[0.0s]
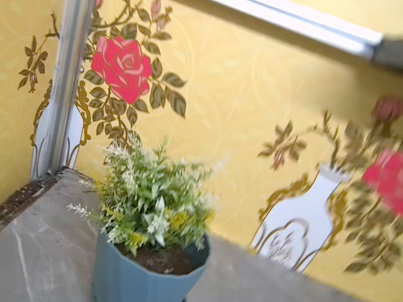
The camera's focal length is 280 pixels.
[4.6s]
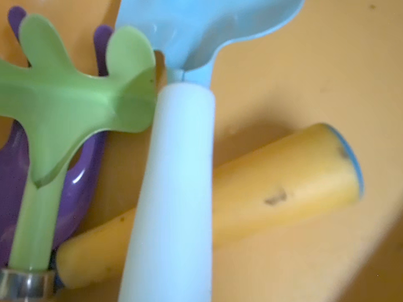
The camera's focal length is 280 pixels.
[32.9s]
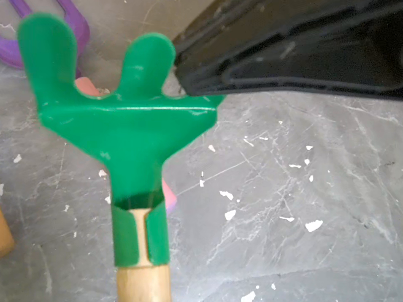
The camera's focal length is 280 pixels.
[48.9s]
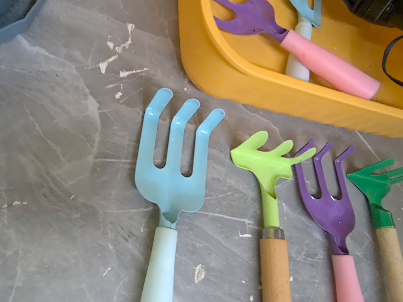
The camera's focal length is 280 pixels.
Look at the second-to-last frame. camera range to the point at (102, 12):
8.8 in
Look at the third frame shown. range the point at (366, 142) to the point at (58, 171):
10.6 in
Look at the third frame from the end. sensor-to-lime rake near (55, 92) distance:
3.9 in
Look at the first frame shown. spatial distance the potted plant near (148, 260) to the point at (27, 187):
14.6 in
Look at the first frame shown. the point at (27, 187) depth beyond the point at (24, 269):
7.1 in
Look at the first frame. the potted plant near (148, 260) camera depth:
11.3 in
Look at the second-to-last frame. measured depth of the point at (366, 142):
11.5 in
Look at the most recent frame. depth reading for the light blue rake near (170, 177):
9.3 in
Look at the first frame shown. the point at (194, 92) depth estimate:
21.6 in
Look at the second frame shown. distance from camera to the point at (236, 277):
4.3 in
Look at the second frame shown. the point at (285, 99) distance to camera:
4.6 in
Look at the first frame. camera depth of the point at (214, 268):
20.1 in
